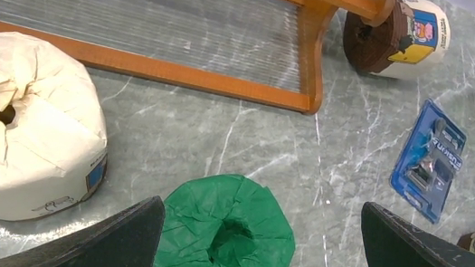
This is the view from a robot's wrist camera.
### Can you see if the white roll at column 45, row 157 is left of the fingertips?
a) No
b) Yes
b) Yes

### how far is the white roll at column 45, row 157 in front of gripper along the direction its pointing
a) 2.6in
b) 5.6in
a) 2.6in

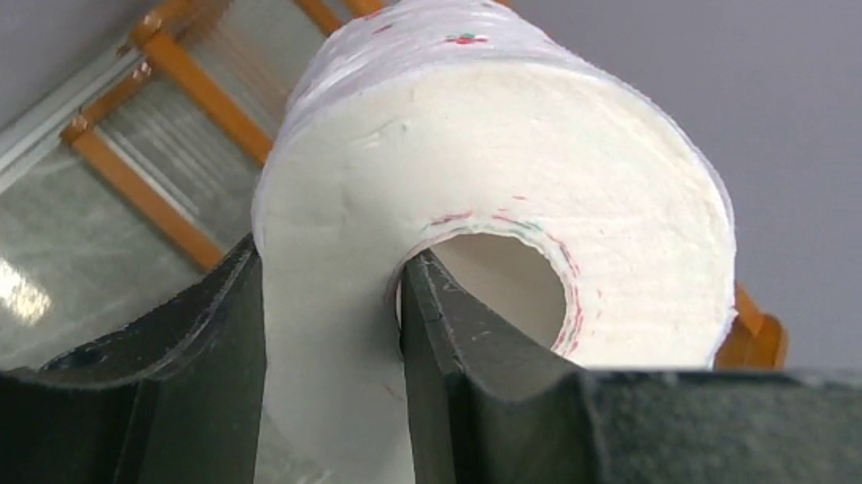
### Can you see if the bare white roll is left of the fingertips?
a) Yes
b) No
b) No

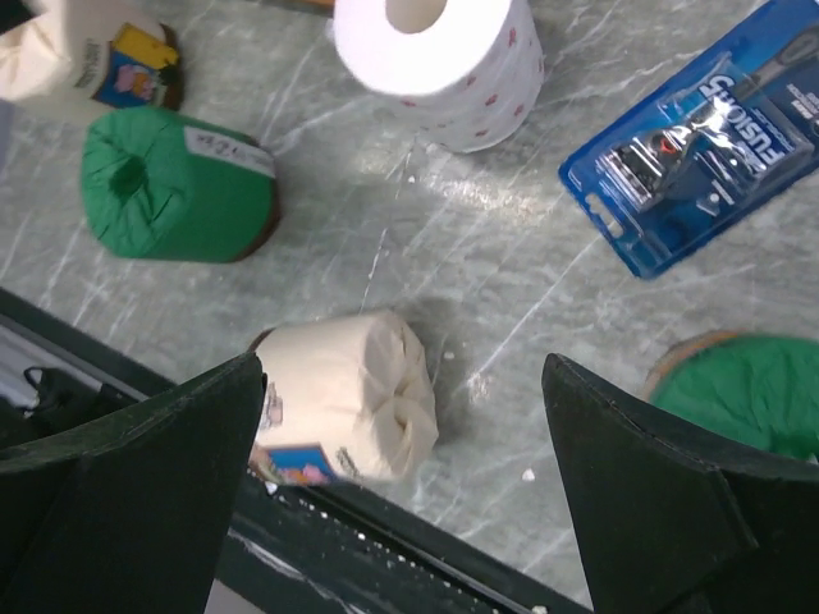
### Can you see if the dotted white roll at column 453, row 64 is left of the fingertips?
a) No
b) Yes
a) No

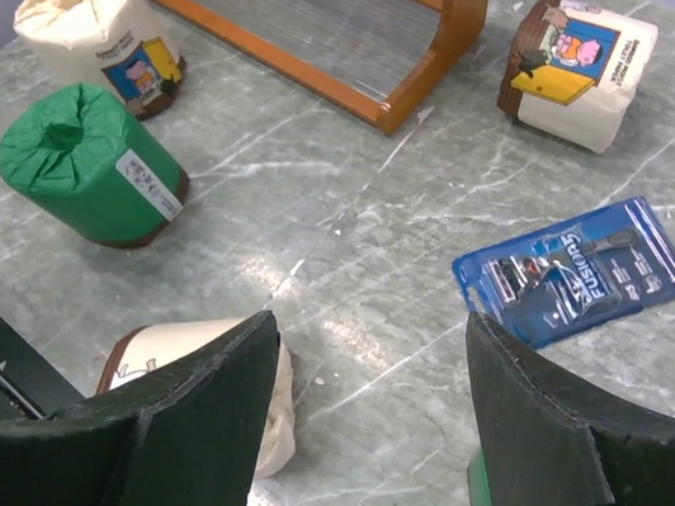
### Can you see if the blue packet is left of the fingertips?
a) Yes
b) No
b) No

